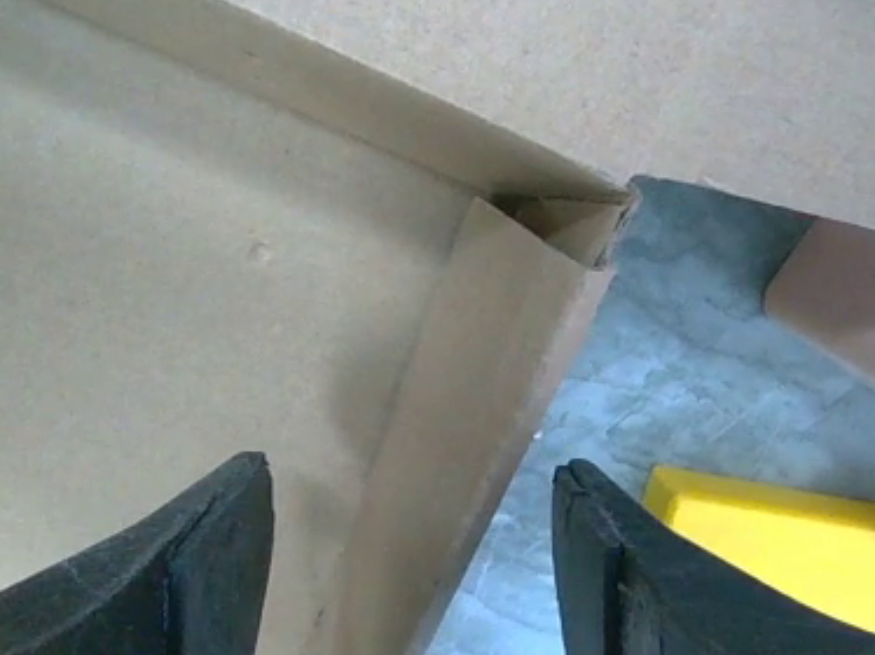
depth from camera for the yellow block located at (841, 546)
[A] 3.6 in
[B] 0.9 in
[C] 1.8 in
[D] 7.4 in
D

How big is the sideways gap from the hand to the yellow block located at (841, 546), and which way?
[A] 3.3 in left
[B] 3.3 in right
B

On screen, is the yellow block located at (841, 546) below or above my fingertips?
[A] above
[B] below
B

